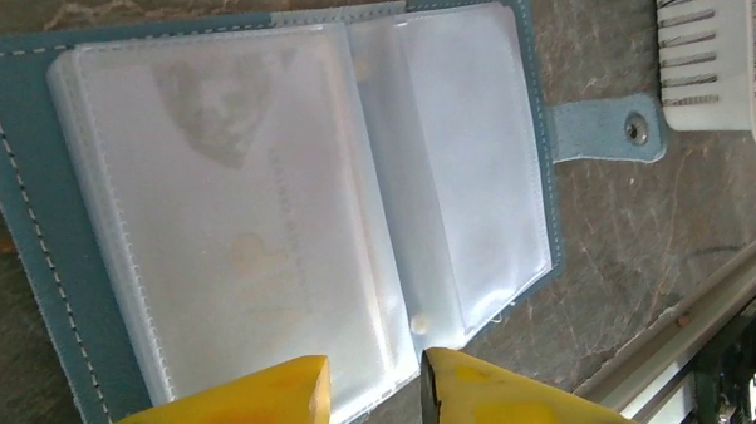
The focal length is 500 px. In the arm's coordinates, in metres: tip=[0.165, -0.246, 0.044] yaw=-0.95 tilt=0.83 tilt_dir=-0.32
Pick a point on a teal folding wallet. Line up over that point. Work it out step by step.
Teal folding wallet: at (16, 128)
Where the gripper would land: (312, 349)
Gap right in the picture ≈ -0.053 m
Gap up in the picture ≈ 0.046 m
Picture right, in the arm's axes = (cos(yaw), sin(yaw)) = (cos(-0.95), sin(-0.95)) = (0.582, -0.813)
Picture up, in the arm's axes = (-sin(yaw), cos(yaw)) = (0.813, 0.582)
Move = gap right × picture right + gap up × picture up = -0.053 × (0.582, -0.813) + 0.046 × (0.813, 0.582) = (0.007, 0.070) m
New position = tip + move = (0.165, -0.246) + (0.007, 0.070) = (0.172, -0.176) m
Length of the move = √(0.007² + 0.070²) = 0.070 m
Lined up already (within 0.02 m)? 0.070 ≥ 0.02, so no
